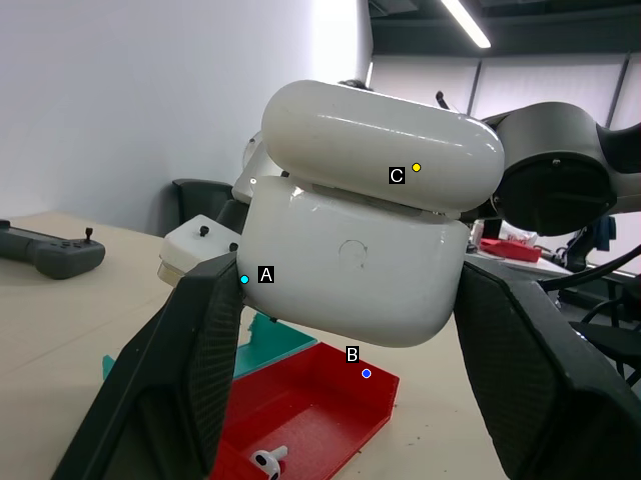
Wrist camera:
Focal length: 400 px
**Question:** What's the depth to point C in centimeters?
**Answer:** 8.0

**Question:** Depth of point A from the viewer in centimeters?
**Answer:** 9.1

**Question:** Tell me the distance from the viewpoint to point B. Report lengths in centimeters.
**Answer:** 33.3

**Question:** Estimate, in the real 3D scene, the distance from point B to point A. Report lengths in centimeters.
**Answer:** 26.8

